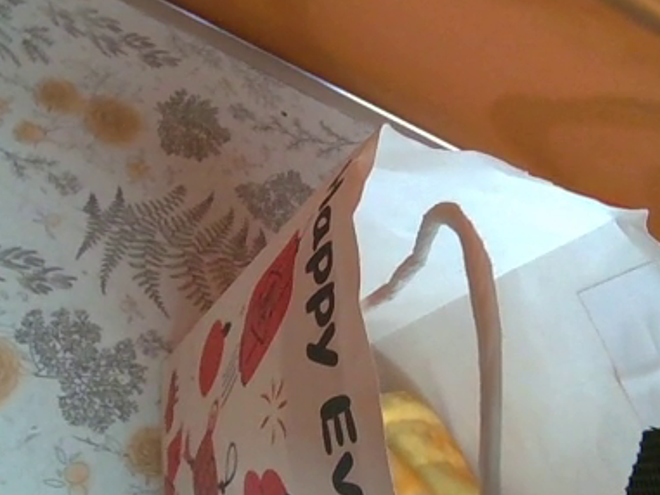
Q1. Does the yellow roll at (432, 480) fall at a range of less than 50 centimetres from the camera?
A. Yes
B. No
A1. A.

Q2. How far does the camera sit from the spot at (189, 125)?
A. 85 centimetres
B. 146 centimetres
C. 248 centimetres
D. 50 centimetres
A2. D.

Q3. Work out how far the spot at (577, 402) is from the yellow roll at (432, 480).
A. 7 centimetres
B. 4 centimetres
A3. A.

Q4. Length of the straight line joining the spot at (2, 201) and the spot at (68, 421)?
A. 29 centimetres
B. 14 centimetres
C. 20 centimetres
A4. B.

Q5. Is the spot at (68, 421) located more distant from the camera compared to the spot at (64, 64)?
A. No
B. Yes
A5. A.

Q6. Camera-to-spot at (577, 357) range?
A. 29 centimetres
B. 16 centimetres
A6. A.

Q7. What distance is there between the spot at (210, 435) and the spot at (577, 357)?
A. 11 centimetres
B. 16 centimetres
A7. B.

